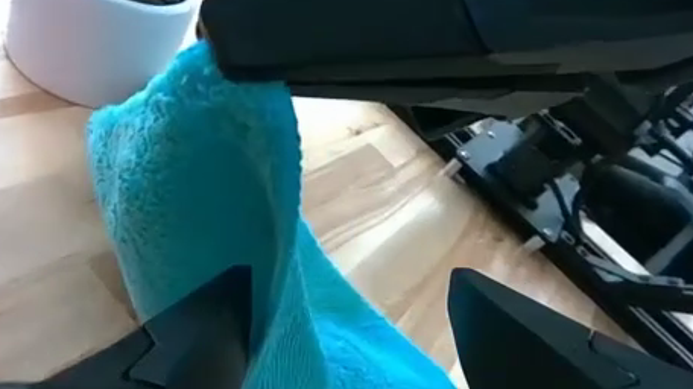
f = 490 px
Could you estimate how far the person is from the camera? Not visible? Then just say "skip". skip
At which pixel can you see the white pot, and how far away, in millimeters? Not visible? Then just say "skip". 98,17, 254 millimetres
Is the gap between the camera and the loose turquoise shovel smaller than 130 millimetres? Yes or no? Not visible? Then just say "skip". skip
